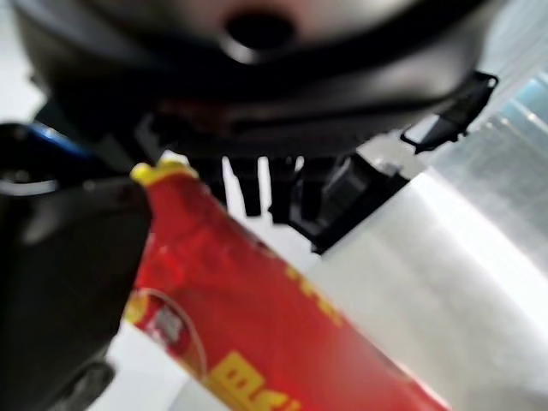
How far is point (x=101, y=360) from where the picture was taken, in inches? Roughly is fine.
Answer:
About 3 in
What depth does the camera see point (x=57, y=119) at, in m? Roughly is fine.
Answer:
About 0.07 m
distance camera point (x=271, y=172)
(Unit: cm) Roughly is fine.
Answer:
About 15 cm
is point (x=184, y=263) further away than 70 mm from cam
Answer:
Yes
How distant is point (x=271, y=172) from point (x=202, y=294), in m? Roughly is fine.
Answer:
About 0.08 m
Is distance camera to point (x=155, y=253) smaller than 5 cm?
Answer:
No
